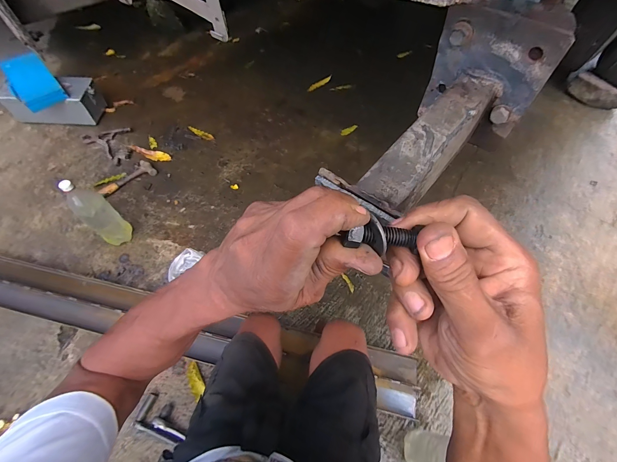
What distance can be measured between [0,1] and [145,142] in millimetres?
702

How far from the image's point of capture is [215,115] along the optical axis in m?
1.322

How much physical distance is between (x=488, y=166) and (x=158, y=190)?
56.40 inches

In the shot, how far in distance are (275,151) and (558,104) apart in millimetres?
1545

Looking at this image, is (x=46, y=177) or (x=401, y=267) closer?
(x=401, y=267)

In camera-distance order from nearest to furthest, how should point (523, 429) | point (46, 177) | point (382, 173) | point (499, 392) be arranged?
1. point (499, 392)
2. point (523, 429)
3. point (382, 173)
4. point (46, 177)

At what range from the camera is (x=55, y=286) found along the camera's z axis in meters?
0.874

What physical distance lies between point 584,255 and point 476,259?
126.3cm

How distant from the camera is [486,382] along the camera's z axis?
0.151m

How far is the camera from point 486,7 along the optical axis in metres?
0.298

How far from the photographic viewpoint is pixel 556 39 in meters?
0.275

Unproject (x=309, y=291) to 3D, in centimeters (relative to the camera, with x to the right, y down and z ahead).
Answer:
(0.1, 3.9, 18.0)

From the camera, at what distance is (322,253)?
164mm

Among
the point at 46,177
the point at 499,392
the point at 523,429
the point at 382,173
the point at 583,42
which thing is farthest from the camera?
the point at 583,42

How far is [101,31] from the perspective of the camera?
1.661 meters

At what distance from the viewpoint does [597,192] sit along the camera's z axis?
3.931 feet

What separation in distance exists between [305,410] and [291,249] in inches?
21.40

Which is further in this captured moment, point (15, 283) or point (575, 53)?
point (575, 53)

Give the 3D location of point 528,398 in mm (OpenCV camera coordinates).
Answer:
(118, 90, 152)

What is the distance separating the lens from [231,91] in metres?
1.389

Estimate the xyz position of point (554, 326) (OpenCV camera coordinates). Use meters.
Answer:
(0.792, 0.306, 0.905)

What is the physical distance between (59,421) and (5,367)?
0.901 meters

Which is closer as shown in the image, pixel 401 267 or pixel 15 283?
pixel 401 267
